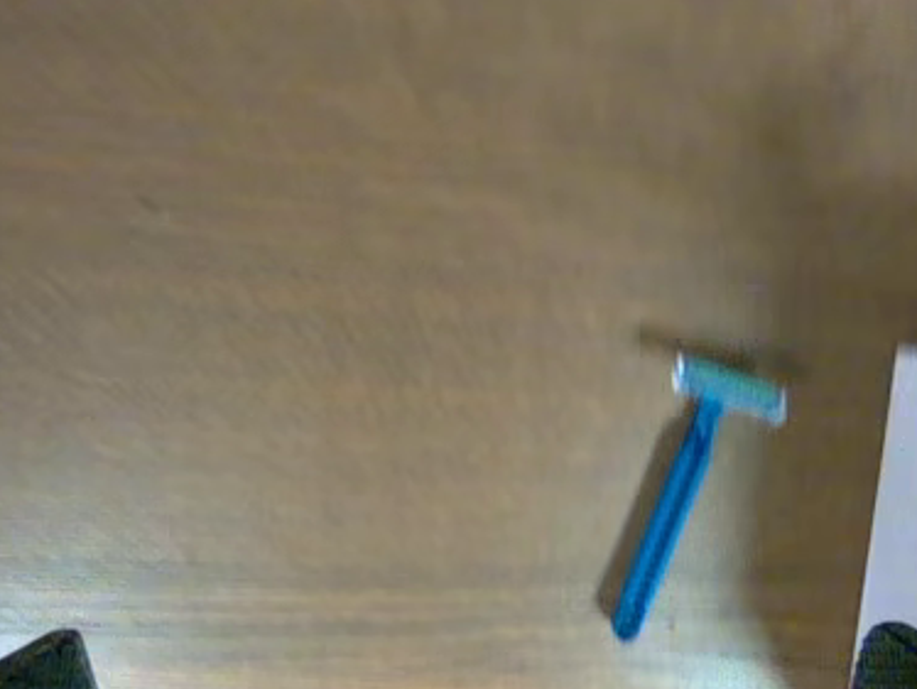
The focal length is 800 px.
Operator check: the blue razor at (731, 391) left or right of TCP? Right
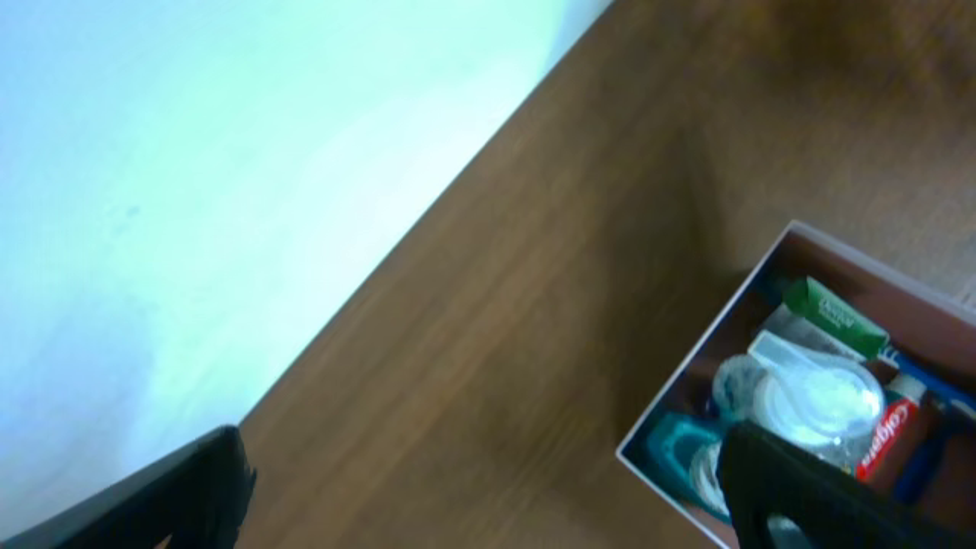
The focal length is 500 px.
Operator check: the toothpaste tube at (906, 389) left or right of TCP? Right
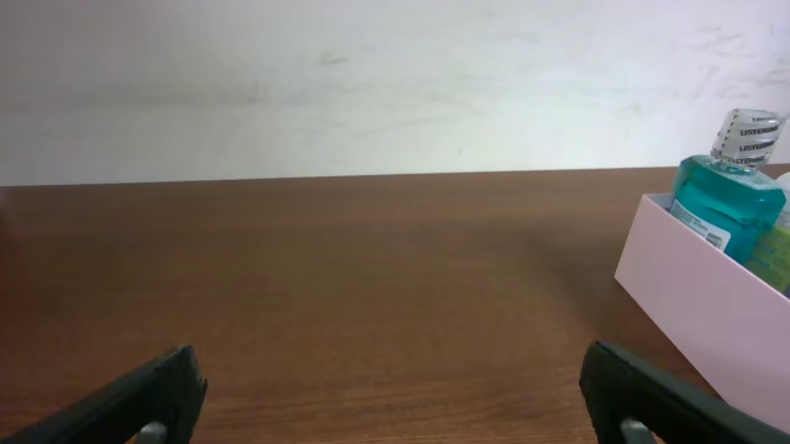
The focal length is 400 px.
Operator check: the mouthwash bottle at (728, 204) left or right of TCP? Right
